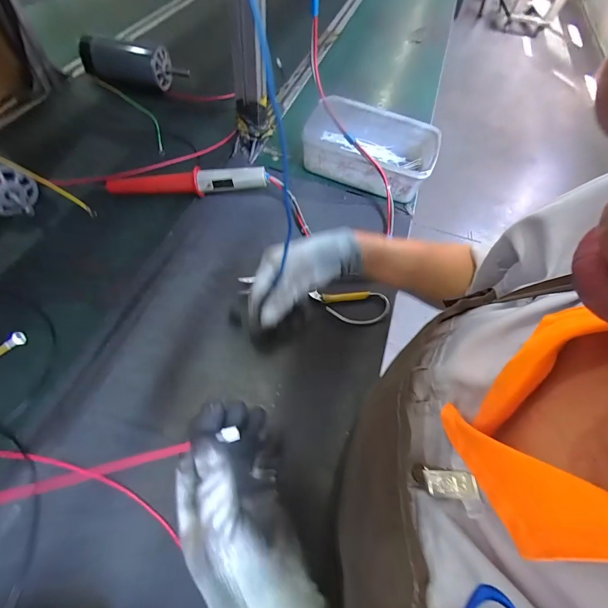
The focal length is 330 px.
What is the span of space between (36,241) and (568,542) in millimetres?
625

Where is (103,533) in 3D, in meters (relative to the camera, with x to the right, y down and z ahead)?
(-0.184, 0.210, 0.298)

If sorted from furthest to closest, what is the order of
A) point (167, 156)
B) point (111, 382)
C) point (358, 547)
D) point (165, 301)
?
point (167, 156), point (165, 301), point (111, 382), point (358, 547)

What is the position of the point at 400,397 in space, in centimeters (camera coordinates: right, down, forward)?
(5.7, 5.5, 19.2)

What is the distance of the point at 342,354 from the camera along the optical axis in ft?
1.375

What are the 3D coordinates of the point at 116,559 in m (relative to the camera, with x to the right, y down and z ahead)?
(-0.167, 0.227, 0.289)

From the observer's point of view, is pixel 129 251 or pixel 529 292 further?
pixel 129 251

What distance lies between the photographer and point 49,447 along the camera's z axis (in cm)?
32.5

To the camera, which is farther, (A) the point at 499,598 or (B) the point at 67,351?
(B) the point at 67,351

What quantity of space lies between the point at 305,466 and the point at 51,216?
0.515 m

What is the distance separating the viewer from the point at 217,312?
428 millimetres

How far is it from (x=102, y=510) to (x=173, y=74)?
2.570 feet

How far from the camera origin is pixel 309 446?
1.159 feet

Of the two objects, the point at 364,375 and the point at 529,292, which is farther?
the point at 364,375

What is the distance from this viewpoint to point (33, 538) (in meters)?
0.292

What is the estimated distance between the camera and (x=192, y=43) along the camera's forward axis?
3.433ft

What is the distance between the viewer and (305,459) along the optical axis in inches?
13.56

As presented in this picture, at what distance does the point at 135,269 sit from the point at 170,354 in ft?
0.489

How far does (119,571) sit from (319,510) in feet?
0.596

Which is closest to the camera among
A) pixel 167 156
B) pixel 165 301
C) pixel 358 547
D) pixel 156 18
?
pixel 358 547

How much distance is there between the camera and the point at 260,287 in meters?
0.360

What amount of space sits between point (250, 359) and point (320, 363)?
8.7 centimetres

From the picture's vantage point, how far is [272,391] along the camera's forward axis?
0.384 meters
